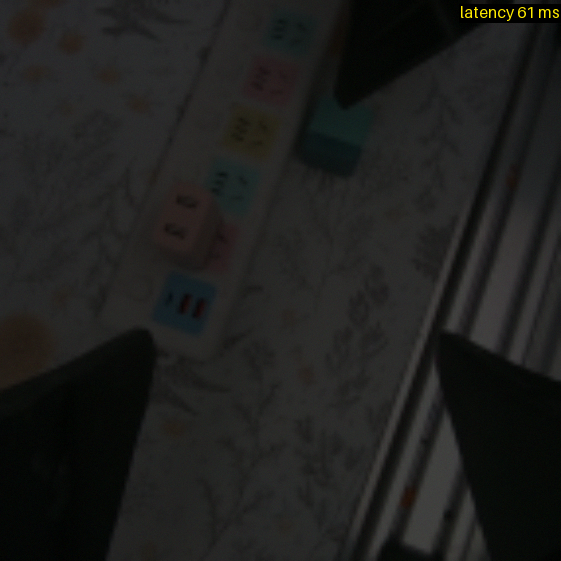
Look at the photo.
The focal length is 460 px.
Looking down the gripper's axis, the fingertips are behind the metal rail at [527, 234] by 16.5 centimeters.
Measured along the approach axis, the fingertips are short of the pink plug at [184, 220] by 10.9 centimeters.
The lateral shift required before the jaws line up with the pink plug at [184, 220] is 6.1 centimeters left.
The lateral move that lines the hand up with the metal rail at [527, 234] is 17.4 centimeters right.
